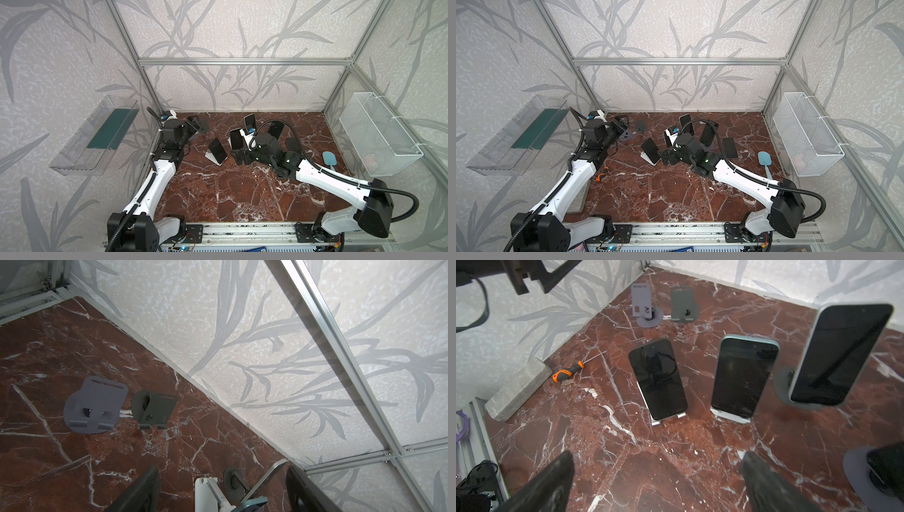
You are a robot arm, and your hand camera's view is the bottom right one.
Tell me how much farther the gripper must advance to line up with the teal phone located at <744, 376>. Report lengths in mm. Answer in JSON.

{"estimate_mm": 157}

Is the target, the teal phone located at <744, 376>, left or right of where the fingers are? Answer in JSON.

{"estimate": "right"}

